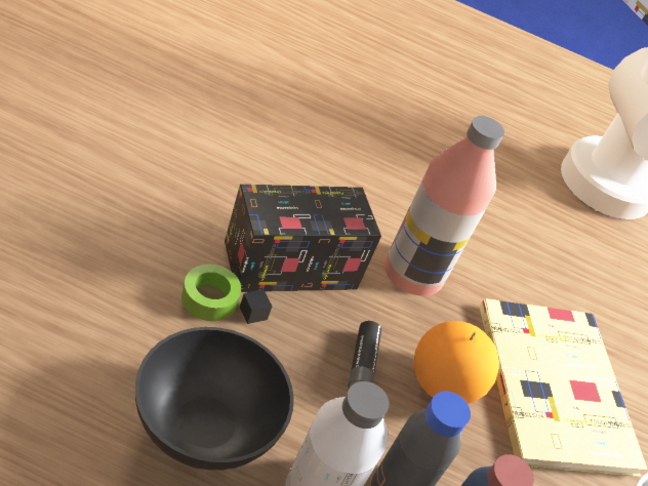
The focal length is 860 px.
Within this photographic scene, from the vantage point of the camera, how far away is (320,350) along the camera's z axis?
2.539 ft

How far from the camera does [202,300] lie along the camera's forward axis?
2.467ft

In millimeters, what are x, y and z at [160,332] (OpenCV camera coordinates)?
(-141, 77, 740)

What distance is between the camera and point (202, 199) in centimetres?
86.7

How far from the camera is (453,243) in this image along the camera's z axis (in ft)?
2.637

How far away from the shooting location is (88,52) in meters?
0.981

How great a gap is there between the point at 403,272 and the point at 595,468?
25.0cm

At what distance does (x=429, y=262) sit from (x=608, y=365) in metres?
0.206

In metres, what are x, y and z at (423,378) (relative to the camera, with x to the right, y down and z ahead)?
(0.086, 0.118, 0.743)

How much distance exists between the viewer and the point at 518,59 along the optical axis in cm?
123.9

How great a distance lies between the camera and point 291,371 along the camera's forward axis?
0.749 m

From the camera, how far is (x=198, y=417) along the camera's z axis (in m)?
0.688

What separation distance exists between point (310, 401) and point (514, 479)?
198 millimetres

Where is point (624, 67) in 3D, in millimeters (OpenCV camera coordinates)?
(348, -203, 991)

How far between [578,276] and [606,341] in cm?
8.9

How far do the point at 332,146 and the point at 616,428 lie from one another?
0.430 meters

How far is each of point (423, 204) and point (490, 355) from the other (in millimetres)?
151

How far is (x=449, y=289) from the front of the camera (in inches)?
34.36
